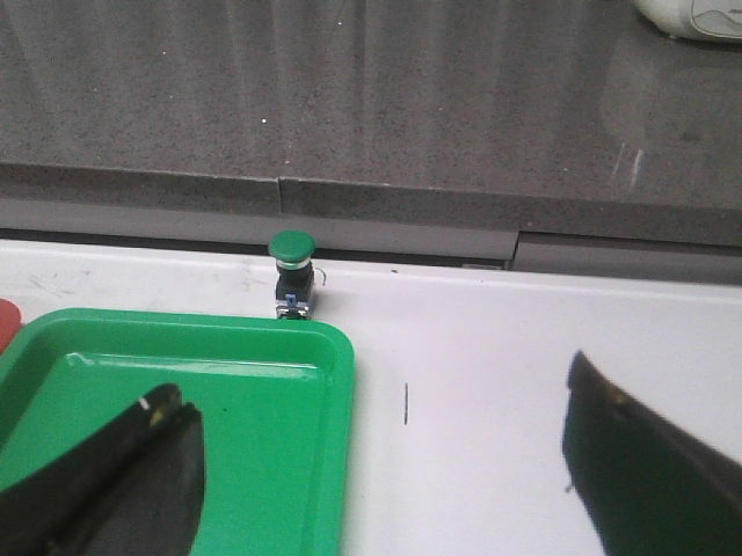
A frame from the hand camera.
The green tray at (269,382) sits 350 mm from the gripper's fingertips.
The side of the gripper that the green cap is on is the left.
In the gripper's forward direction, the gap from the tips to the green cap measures 346 mm.
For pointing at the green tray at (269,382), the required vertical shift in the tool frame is down.
